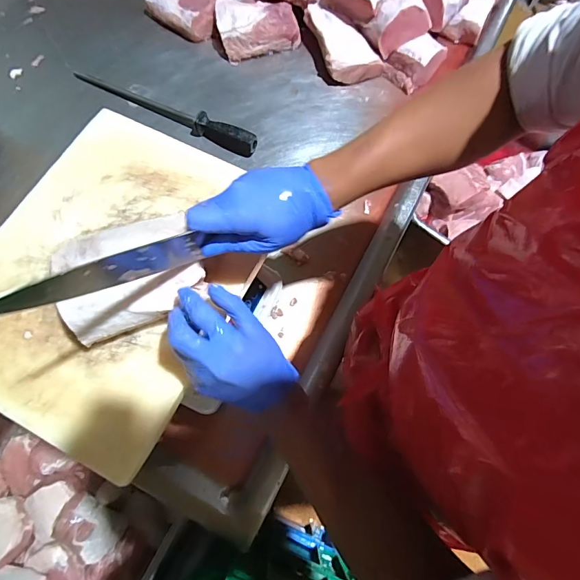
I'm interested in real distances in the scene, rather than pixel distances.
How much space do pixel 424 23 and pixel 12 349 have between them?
884 millimetres

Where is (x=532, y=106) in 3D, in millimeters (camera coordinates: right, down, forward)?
(208, -158, 329)

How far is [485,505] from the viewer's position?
180 millimetres

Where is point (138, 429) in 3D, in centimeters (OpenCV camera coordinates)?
(-15.8, 14.5, 40.8)

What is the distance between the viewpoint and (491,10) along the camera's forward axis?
0.864m

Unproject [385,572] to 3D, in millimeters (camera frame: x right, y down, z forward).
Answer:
(76, 225, 311)

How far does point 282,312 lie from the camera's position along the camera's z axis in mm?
632

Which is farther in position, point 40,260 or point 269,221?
point 40,260

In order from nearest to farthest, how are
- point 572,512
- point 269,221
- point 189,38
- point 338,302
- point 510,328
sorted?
point 572,512, point 510,328, point 269,221, point 338,302, point 189,38

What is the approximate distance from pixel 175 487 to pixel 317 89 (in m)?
0.754

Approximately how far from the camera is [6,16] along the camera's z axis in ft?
2.867

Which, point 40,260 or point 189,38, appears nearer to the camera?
point 40,260

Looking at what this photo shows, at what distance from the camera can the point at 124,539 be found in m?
0.962

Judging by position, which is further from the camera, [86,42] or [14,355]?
[86,42]

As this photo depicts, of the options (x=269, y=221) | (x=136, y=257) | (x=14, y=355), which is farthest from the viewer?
(x=14, y=355)

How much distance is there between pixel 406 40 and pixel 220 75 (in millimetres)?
382

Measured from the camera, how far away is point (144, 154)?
51.2 centimetres

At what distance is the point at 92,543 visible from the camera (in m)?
0.912

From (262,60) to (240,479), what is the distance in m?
0.809

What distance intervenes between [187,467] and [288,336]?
0.776 feet

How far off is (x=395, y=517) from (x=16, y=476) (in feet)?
3.910

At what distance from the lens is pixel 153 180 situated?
502 millimetres

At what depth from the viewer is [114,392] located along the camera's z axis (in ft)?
1.378
